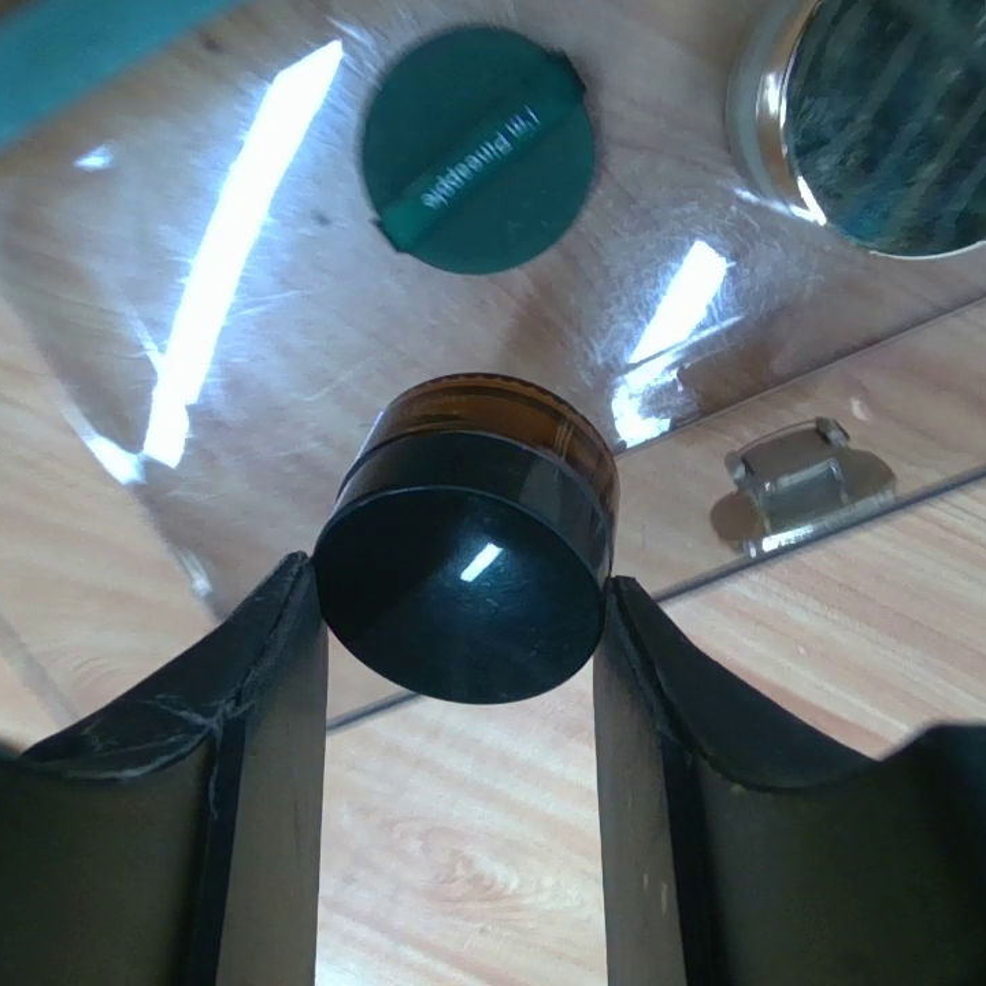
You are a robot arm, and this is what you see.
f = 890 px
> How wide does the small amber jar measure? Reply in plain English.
It's about 4.1 cm across.
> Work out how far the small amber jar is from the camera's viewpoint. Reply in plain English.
Approximately 13.0 cm.
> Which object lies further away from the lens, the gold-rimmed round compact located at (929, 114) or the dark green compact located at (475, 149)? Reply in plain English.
The dark green compact sits farther back.
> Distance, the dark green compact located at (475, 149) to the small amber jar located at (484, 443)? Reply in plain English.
8.9 cm or so.
